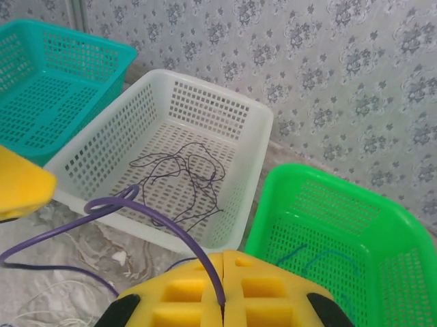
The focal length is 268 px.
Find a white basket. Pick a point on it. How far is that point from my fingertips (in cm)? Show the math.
Where the fingertips would meet: pixel (222, 264), depth: about 9.3 cm
White basket: pixel (259, 129), depth: about 51.8 cm
Forward = object depth - fingertip depth = 51.8 - 9.3 = 42.5 cm
Right of the fingertips: about 7.7 cm
Down from the fingertips: about -10.2 cm
Distance = sqrt(forward^2 + right^2 + down^2) = sqrt(42.5^2 + 7.7^2 + (-10.2)^2) = 44.4 cm
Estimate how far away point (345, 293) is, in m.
0.410
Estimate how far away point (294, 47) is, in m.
0.517
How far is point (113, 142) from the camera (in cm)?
44.6
